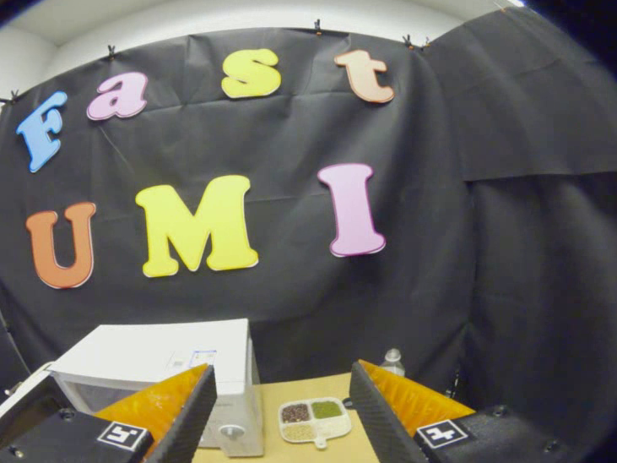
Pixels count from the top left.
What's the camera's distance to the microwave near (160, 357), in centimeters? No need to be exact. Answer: 39
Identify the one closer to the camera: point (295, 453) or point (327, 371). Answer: point (295, 453)
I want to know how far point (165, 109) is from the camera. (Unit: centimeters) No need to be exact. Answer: 71
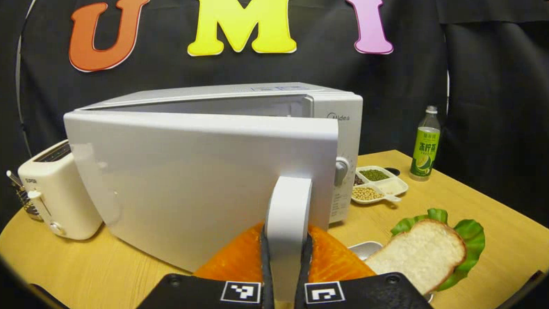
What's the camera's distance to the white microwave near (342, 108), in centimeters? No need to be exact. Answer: 26
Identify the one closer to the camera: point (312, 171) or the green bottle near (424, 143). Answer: point (312, 171)
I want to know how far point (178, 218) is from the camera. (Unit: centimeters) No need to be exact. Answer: 18
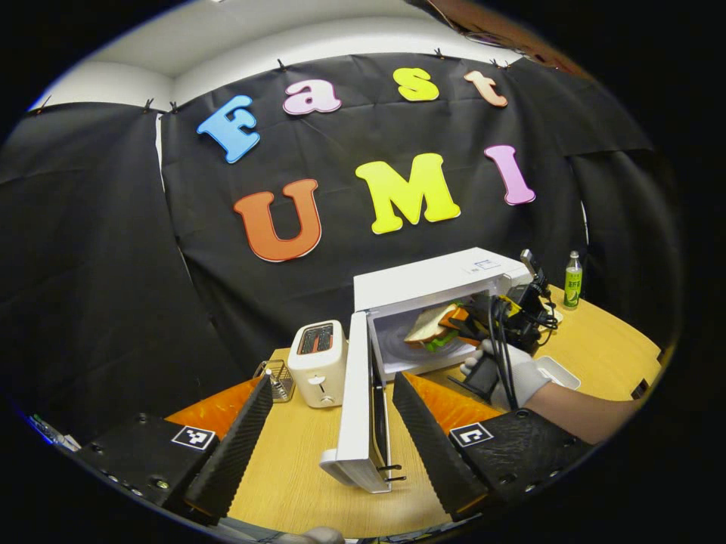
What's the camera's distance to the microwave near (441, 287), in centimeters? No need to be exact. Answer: 47
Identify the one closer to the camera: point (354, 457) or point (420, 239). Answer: point (354, 457)
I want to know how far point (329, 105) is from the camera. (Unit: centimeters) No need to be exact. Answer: 71
